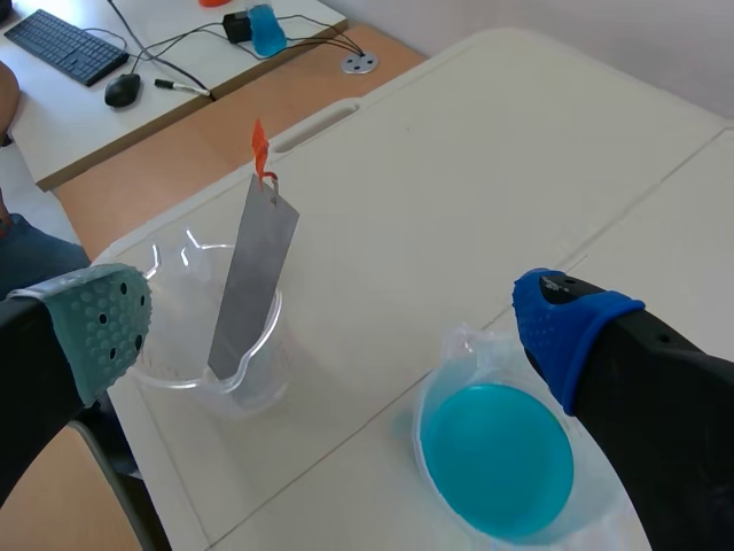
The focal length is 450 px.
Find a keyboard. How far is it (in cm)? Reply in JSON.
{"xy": [72, 51], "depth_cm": 98.2}
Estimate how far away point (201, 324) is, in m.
0.347
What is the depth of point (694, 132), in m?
0.389
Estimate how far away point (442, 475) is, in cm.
25.5
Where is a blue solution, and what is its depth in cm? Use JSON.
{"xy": [498, 456], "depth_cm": 25.8}
